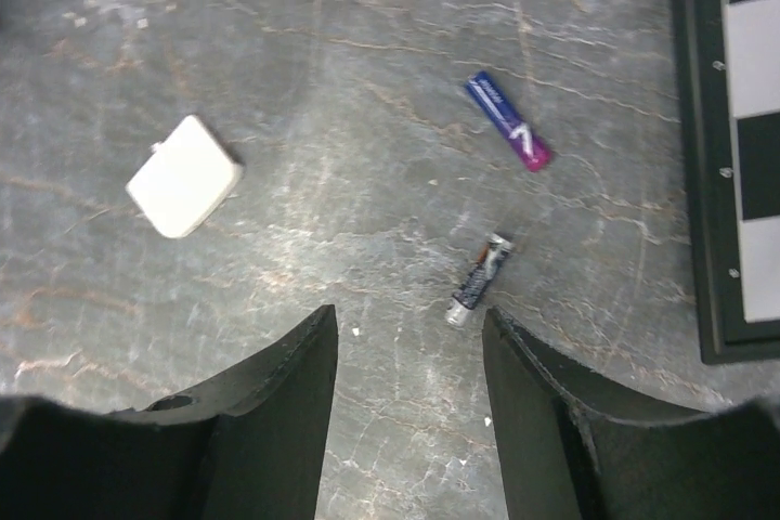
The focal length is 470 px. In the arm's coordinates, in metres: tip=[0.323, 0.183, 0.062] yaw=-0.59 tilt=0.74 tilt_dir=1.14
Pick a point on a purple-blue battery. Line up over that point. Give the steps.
Purple-blue battery: at (530, 148)
Going straight down, the gripper lands at: (429, 280)
Offset right in the picture ~ 0.040 m
Offset up in the picture ~ 0.054 m
Picture right, in the arm's axes = (cos(yaw), sin(yaw)) = (cos(-0.59), sin(-0.59)) = (0.831, -0.556)
Picture up, in the arm's axes = (-sin(yaw), cos(yaw)) = (0.556, 0.831)
Move = offset right * picture right + offset up * picture up = 0.040 * (0.831, -0.556) + 0.054 * (0.556, 0.831) = (0.063, 0.023) m
New position = tip + move = (0.323, 0.183) + (0.063, 0.023) = (0.386, 0.206) m
Distance to move = sqrt(0.063**2 + 0.023**2) = 0.067 m
Already lined up (within 0.02 m)? 0.067 >= 0.02, so no
